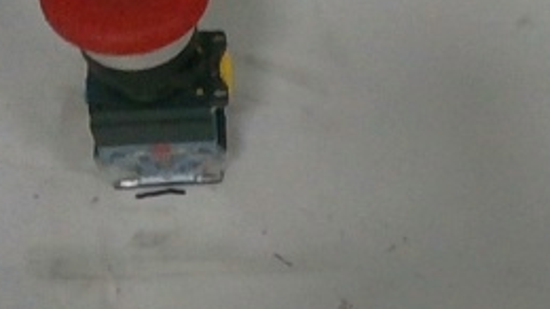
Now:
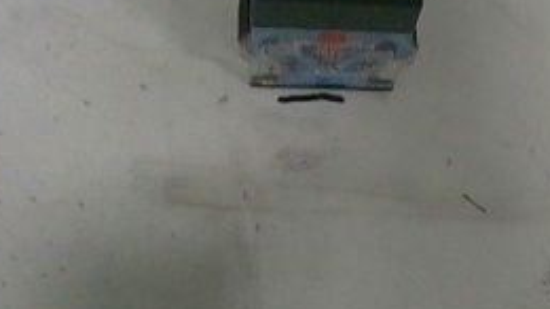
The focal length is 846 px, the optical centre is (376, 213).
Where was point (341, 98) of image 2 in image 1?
[183, 191]
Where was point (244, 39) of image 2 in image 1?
[98, 156]
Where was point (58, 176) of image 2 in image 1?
out of view
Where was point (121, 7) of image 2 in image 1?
[20, 139]
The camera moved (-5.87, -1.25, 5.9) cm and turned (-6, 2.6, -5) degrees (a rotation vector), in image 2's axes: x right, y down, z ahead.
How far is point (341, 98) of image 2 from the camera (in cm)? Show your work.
In image 1: (183, 191)
Lens distortion: small
Without the rotation = (183, 191) rotated by (6, -2.6, 5) degrees = (147, 82)
Shift in x = 147 − 341 = -194 px
Pixels from centre = 147 − 376 = -229 px
Depth = (focal length × move right − pixels from centre × move ahead) ÷ shift = (846 × (-5.87) − (-229) × 5.9) ÷ (-194) = (-4966.02 − (-1351.1)) ÷ (-194) = -3614.92 ÷ (-194) = 18.6 cm
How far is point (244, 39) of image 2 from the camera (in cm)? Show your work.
In image 1: (98, 156)
Lens distortion: small
Without the rotation = (98, 156) rotated by (6, -2.6, 5) degrees = (61, 38)
Shift in x = 61 − 244 = -183 px
Pixels from centre = 61 − 376 = -315 px
Depth = (focal length × move right − pixels from centre × move ahead) ÷ shift = (846 × (-5.87) − (-315) × 5.9) ÷ (-183) = (-4966.02 − (-1858.5)) ÷ (-183) = -3107.52 ÷ (-183) = 17.0 cm
